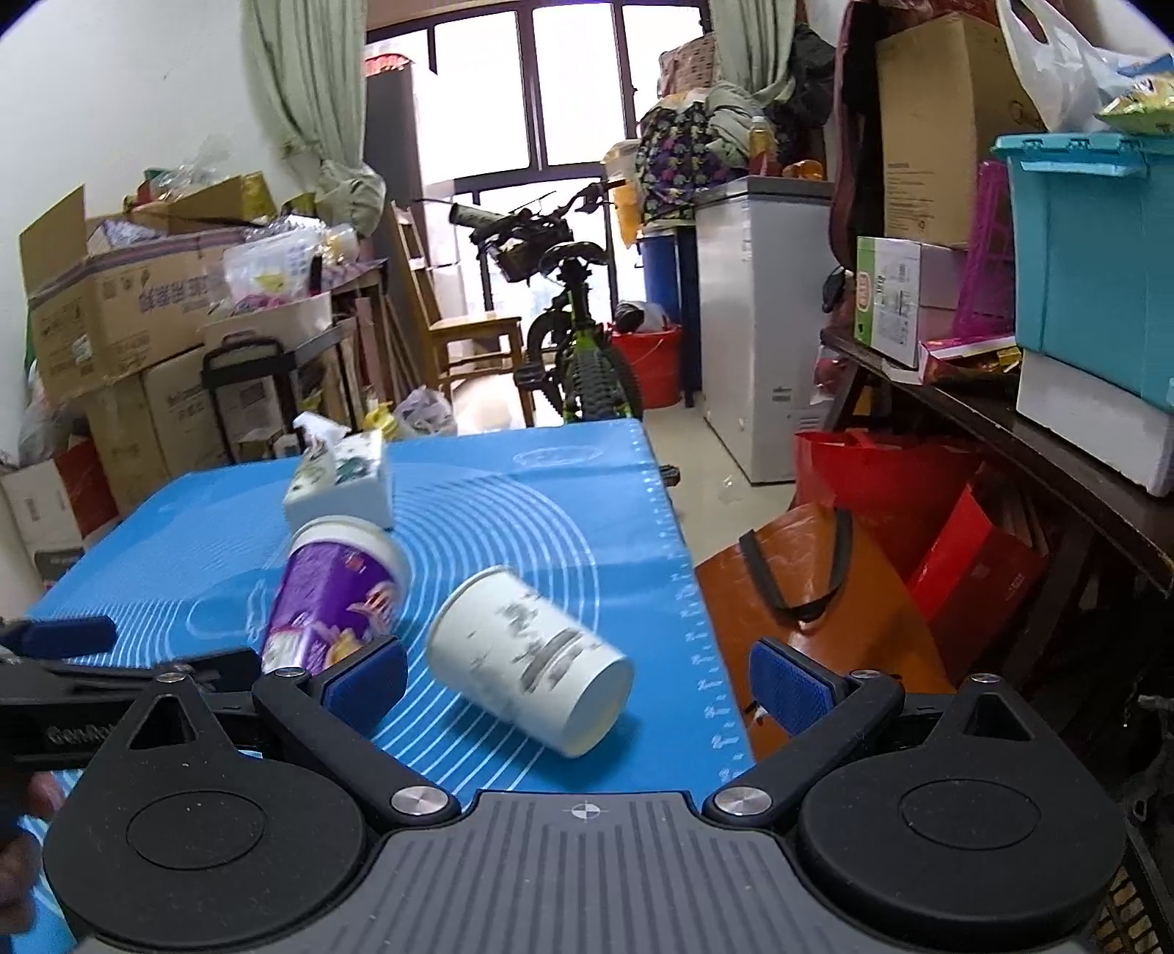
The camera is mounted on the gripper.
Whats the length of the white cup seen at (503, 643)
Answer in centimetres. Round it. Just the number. 9
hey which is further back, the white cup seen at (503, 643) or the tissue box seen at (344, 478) tissue box
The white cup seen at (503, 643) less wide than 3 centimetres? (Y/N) N
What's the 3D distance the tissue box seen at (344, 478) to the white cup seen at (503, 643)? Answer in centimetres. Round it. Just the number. 26
